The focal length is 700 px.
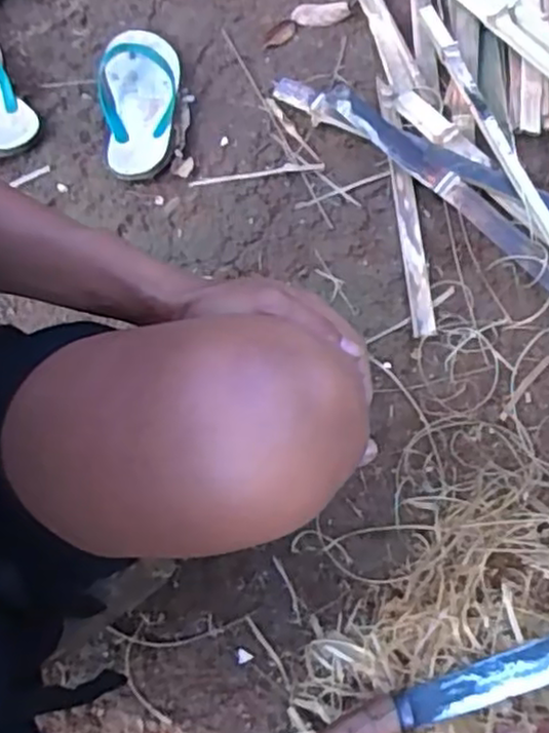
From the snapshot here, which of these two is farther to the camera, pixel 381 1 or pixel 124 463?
pixel 381 1

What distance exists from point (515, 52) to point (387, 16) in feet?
0.651

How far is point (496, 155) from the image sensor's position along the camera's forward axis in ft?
2.736

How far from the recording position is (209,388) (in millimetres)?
324

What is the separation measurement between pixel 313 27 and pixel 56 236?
707 millimetres

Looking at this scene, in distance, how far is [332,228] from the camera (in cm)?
85.5

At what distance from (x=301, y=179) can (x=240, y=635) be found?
533 millimetres

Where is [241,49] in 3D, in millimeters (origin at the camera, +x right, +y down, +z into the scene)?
(-45, -444, 976)

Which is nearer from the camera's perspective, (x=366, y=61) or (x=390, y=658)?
(x=390, y=658)

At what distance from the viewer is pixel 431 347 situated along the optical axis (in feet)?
2.540

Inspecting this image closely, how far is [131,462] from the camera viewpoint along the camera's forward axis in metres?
0.338

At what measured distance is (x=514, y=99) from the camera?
2.910 ft

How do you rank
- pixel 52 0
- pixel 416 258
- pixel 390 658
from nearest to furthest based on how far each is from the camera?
1. pixel 390 658
2. pixel 416 258
3. pixel 52 0

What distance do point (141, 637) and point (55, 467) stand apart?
0.413 metres

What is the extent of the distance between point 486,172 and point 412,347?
0.811 ft

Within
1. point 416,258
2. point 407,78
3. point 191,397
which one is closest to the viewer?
point 191,397

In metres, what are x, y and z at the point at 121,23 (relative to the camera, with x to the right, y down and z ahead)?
(-0.217, -0.494, 1.016)

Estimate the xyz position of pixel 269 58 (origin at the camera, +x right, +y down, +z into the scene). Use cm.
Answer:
(-0.6, -43.2, 97.0)

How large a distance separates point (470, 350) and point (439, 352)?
36 millimetres

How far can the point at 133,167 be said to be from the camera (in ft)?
2.946

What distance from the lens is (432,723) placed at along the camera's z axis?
63.7 cm

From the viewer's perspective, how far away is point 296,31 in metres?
0.980

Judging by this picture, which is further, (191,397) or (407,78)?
(407,78)
